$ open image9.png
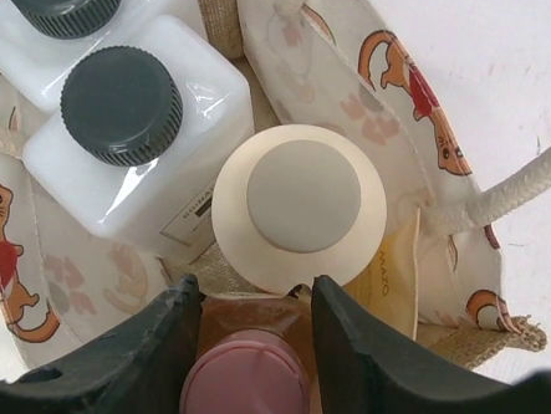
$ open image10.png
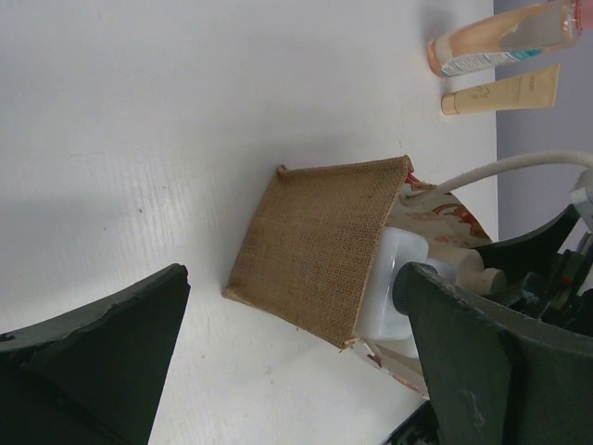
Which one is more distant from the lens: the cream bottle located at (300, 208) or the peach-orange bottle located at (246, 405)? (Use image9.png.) The cream bottle, I'd say.
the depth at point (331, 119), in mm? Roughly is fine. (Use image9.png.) I'd say 246 mm.
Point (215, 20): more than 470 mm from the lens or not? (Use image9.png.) No.
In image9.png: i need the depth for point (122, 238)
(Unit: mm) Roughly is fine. Looks like 166 mm.
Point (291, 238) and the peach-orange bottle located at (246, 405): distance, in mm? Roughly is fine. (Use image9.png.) That's roughly 66 mm.
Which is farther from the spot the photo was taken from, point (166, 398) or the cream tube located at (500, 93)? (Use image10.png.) That's the cream tube located at (500, 93).
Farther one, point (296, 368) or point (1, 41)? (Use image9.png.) It would be point (1, 41).
